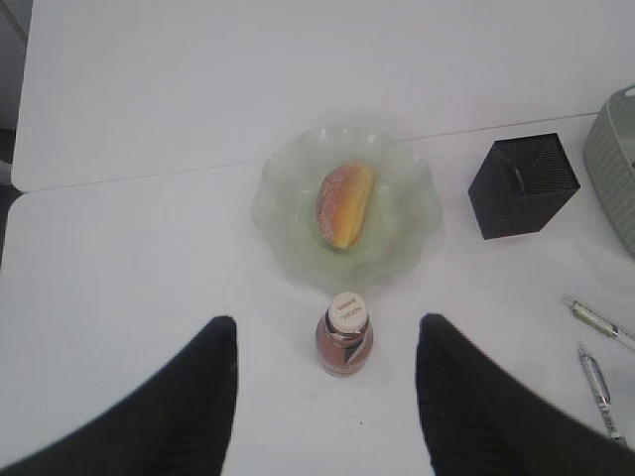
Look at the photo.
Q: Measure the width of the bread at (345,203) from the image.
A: 5.8 cm
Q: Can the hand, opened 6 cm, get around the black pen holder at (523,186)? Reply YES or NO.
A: NO
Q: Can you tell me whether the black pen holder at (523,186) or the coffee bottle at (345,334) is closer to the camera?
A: the coffee bottle
